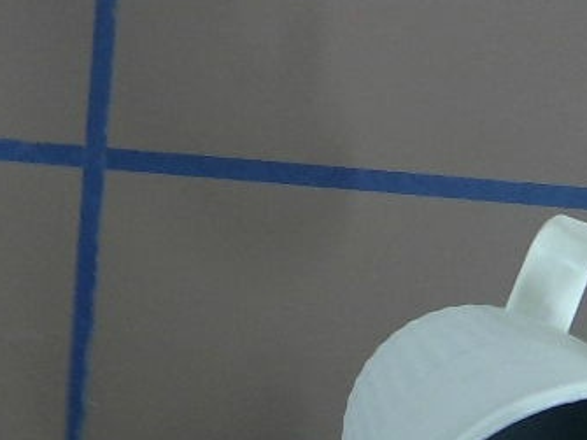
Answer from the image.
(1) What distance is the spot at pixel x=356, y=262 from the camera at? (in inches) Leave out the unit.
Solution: 14.5
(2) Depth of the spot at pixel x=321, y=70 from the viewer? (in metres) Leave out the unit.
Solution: 0.365
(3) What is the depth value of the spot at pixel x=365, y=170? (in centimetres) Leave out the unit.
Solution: 36.6
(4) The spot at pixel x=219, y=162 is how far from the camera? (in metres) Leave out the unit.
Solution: 0.369
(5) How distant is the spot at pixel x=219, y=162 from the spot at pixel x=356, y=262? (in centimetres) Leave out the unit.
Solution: 7.6
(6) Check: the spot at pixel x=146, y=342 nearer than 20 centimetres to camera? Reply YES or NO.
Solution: NO
